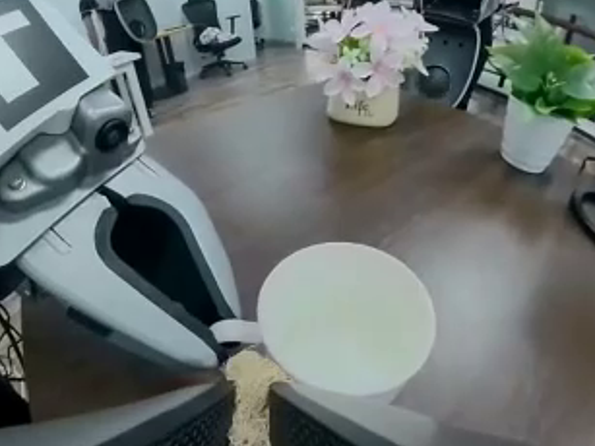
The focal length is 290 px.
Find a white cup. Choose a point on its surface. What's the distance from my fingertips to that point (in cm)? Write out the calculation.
Where the fingertips would meet: at (242, 378), depth ≈ 10.7 cm
White cup: at (347, 317), depth ≈ 13.1 cm
Ahead = object depth − fingertip depth = 13.1 − 10.7 = 2.4 cm
Right of the fingertips ≈ 4.7 cm
Down from the fingertips ≈ -1.8 cm
Distance = √(ahead² + right² + down²) = √(2.4² + 4.7² + (-1.8)²) = 5.6 cm
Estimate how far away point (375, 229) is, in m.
0.293
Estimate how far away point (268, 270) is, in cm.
26.9
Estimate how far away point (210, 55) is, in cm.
362.8
